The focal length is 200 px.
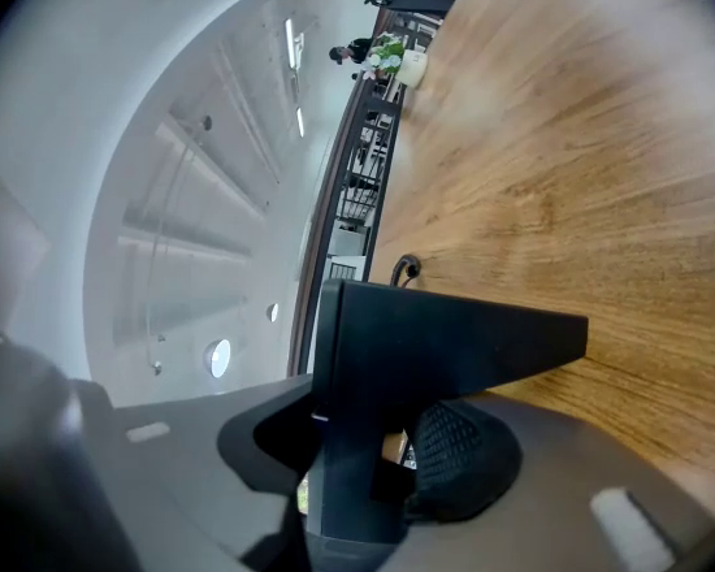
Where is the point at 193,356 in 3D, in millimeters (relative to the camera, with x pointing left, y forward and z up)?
(3101, 3056, -1335)

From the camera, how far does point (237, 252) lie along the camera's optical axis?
177.78 inches

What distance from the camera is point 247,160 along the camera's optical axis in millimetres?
3630

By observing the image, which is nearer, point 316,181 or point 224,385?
point 224,385

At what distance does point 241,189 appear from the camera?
3.82m

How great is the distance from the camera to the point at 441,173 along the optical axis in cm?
27.3

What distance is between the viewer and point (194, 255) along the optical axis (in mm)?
3049

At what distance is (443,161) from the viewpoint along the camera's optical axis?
0.27 meters

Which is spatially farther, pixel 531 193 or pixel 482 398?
pixel 531 193

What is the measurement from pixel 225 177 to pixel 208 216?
0.80m

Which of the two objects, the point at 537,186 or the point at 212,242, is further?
the point at 212,242

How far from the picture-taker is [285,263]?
17.292 feet

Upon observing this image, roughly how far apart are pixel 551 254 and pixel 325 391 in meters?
0.16

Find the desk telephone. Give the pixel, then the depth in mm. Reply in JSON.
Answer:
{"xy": [446, 338], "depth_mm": 70}

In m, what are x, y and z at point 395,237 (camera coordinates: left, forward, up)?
(-0.092, 0.462, 0.118)

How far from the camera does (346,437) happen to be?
0.238ft

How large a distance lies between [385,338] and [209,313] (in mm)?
4801

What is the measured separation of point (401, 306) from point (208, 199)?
14.361 feet
